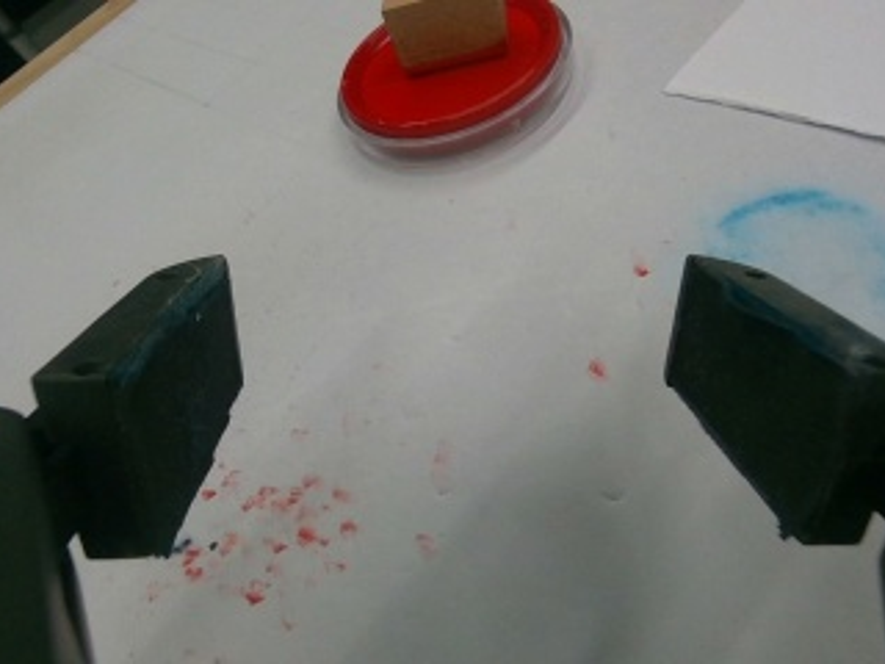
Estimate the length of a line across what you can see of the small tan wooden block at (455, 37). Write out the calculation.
Real size ≈ 3.5 cm
Edge pixels: (391, 37), (504, 37)
Apparent size = 504 - 391 = 113 px
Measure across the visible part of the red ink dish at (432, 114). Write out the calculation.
Real size ≈ 7.5 cm
Edge pixels: (341, 105), (569, 59)
Apparent size = √((569 - 341)² + (105 - 59)²) = 233 px
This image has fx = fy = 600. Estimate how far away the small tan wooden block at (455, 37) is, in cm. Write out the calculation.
Distance = focal length · real size / apparent size = 600 · 3.5 / 113 = 18.6 cm
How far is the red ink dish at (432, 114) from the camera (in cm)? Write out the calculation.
Distance = focal length · real size / apparent size = 600 · 7.5 / 233 = 19.3 cm
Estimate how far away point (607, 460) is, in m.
0.127
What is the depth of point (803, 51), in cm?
17.1
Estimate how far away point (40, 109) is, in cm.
31.8
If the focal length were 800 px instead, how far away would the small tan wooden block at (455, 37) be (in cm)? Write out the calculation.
Distance = focal length · real size / apparent size = 800 · 3.5 / 113 = 24.8 cm
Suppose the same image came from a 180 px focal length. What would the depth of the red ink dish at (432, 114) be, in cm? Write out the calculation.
Distance = focal length · real size / apparent size = 180 · 7.5 / 233 = 5.8 cm
